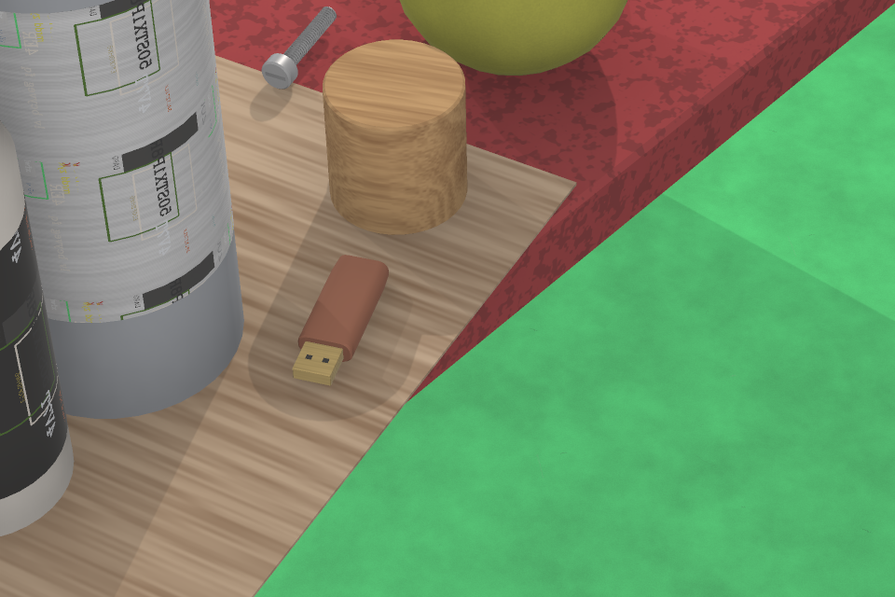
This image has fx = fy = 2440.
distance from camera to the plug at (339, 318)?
29.0 inches

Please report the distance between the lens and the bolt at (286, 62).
32.4 inches

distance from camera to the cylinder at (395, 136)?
29.4 inches

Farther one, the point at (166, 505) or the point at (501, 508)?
The point at (501, 508)

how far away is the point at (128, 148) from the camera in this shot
25.7 inches

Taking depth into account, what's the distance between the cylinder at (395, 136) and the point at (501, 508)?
39.4 inches

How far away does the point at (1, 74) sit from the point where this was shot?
24.9 inches

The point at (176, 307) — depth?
27.6 inches

